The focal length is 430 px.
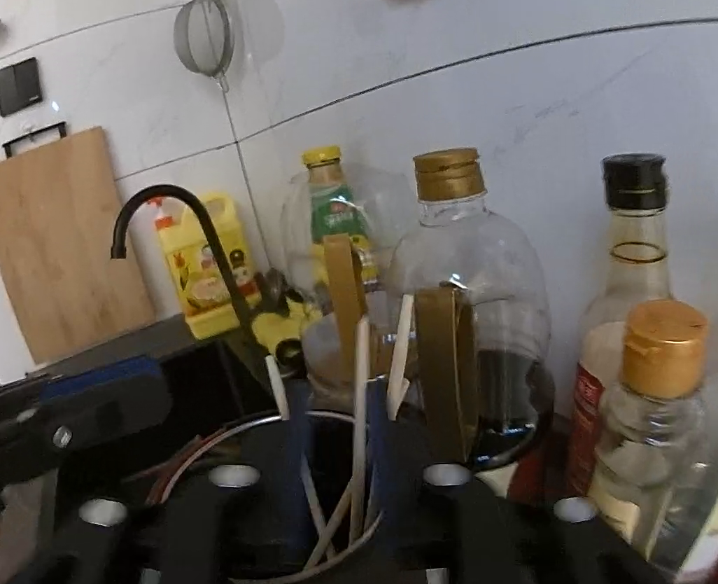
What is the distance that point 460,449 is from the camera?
8.63 inches

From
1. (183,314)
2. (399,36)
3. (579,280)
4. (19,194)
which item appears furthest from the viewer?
(183,314)

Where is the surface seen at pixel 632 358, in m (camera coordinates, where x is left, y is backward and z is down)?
(-0.097, -0.129, 0.023)

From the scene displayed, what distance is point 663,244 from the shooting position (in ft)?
0.53

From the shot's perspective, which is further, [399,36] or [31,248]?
[31,248]

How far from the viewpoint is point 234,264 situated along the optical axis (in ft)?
2.33

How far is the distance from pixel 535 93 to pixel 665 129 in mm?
88

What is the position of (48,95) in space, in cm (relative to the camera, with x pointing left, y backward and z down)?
(52.8, -54.1, -34.0)

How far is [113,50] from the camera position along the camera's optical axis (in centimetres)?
58.3

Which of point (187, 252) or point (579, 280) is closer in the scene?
point (579, 280)

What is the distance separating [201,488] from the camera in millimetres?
74

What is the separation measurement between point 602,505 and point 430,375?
106 mm

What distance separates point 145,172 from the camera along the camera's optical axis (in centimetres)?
67.1

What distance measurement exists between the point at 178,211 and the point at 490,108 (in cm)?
57.3

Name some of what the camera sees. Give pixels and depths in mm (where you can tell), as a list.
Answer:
- wooden cutting board [64,240]: 596 mm
- yellow jug [208,269]
- black faucet [210,230]: 603 mm

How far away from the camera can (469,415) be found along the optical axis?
0.713 ft

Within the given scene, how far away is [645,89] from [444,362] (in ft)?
0.59

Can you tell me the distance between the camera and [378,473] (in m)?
0.08
